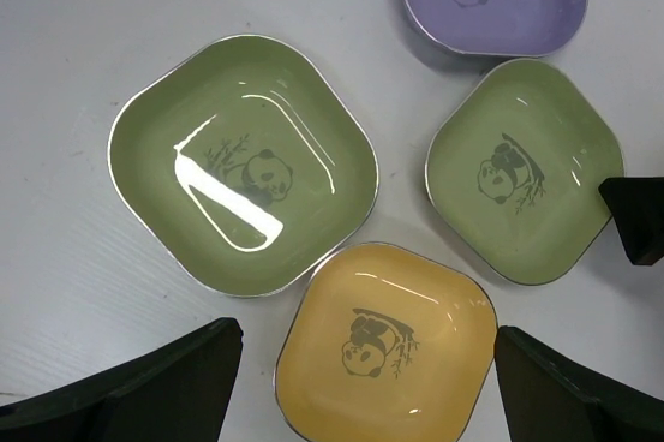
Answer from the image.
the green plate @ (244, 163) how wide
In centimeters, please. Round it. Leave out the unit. 14
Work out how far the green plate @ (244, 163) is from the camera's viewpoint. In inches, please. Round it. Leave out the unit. 13
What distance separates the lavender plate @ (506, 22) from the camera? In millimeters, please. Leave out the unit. 360
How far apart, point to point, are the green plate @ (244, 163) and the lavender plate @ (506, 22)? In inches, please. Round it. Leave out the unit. 9
